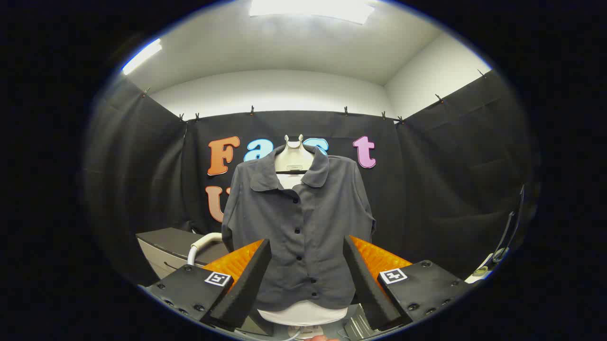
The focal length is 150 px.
From the lens, the pale mannequin form near x=293, y=147 is about 478 mm away.
From the lens, the surface at x=380, y=257 is about 94 mm away.
From the viewpoint of this photo, the surface at x=272, y=100 is 1611 mm away.
The depth of the surface at x=317, y=94 minus the depth of the surface at x=192, y=174 comes out to 732 mm.
The camera's distance to the surface at x=395, y=213 is greater than its distance to the dark grey buttoned shirt near x=299, y=222 by 556 mm.
